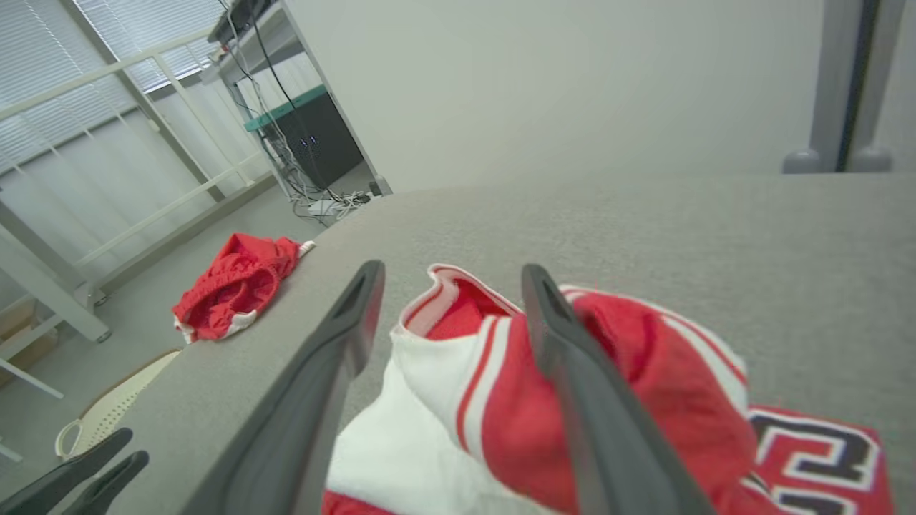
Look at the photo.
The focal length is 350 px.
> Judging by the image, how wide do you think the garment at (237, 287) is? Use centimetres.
Around 8.3 centimetres across.
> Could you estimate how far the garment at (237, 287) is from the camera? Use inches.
The garment at (237, 287) sits about 16.1 inches away.
